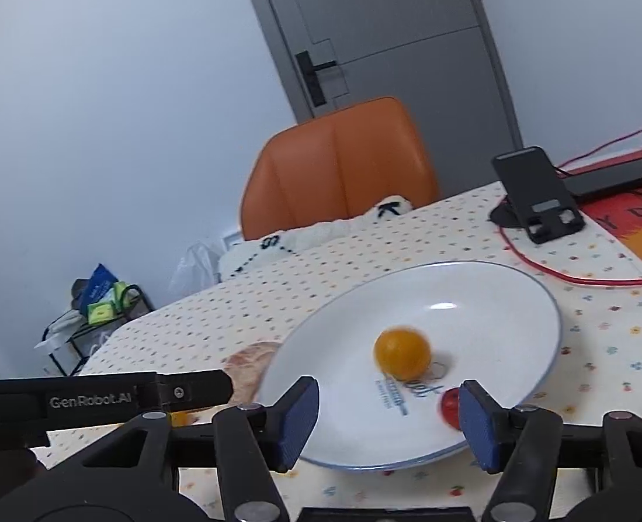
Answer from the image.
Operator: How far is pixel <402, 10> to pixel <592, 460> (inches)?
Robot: 72.2
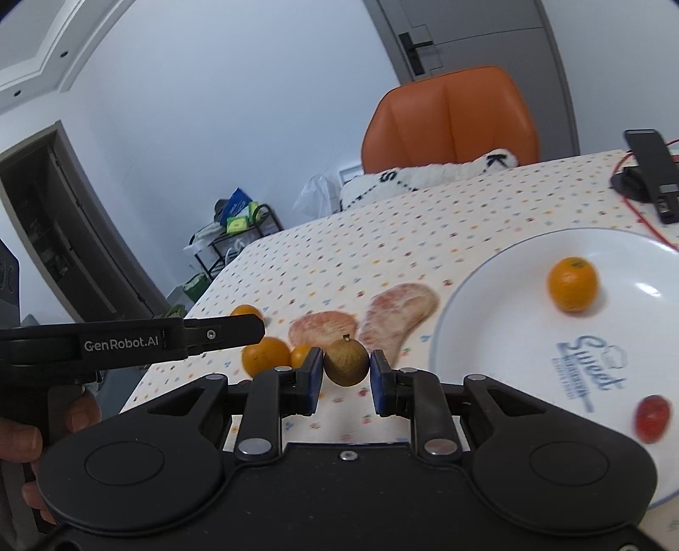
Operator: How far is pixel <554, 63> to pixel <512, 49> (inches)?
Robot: 9.4
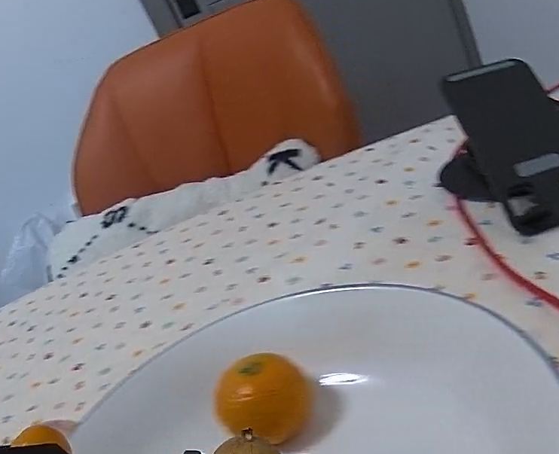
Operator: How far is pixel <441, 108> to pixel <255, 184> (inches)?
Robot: 47.8
